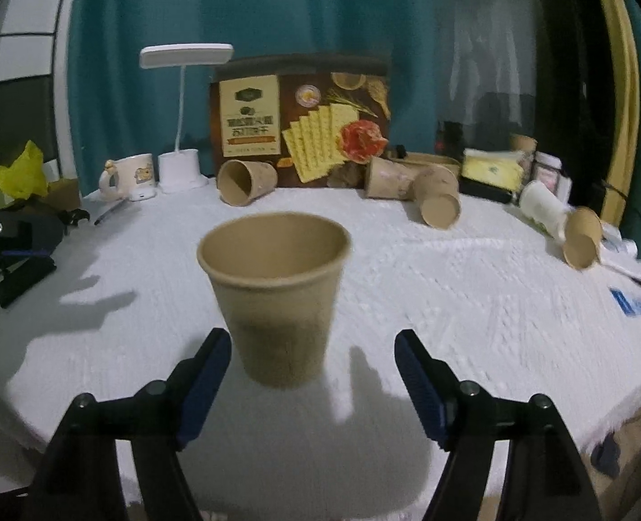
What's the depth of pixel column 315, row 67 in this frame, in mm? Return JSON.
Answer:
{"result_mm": 395}
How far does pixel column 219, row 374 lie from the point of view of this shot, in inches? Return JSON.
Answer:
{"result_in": 3.8}
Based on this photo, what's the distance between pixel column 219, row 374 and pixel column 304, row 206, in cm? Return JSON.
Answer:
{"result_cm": 34.5}
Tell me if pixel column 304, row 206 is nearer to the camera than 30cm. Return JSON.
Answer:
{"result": false}
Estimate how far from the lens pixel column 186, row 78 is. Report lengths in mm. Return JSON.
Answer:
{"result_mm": 480}
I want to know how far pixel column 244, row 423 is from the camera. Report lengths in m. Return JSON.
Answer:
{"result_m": 0.127}
